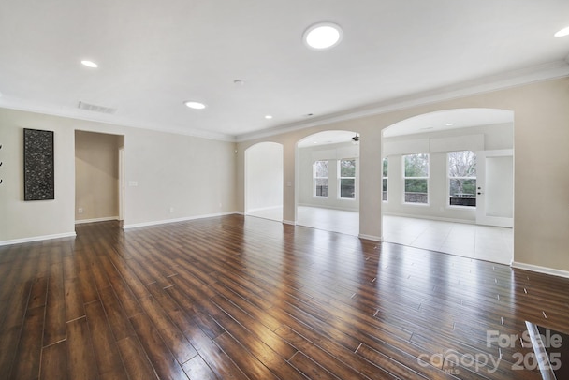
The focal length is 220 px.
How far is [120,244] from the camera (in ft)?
13.7

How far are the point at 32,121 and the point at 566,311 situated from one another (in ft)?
27.3

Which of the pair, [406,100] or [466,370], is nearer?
[466,370]

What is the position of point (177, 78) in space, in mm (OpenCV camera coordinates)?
(-1573, -1646, 3221)

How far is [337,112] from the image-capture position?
4.93 metres

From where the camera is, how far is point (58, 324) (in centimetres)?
190

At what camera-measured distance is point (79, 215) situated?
6.11m

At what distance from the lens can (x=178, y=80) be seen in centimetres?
328

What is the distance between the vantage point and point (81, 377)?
4.56 feet

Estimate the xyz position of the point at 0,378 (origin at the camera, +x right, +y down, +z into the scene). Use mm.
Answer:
(-1741, 1154, 1377)

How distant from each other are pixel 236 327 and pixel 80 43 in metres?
3.33

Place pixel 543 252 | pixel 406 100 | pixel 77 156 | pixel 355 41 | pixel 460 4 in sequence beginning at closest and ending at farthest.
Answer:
pixel 460 4, pixel 355 41, pixel 543 252, pixel 406 100, pixel 77 156

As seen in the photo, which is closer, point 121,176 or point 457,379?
point 457,379

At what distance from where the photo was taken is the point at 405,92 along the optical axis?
12.3ft

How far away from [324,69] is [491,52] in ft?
6.34

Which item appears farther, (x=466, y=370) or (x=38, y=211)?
(x=38, y=211)

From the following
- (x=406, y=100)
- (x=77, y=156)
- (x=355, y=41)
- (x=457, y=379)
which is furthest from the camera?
(x=77, y=156)

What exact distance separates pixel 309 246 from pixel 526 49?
3.87m

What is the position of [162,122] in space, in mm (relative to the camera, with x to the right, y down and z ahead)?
(-3221, -1796, 5807)

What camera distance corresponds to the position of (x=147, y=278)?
2781mm

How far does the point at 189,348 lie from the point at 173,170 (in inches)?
220

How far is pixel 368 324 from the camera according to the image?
193 cm

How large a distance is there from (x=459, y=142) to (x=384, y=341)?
22.2ft
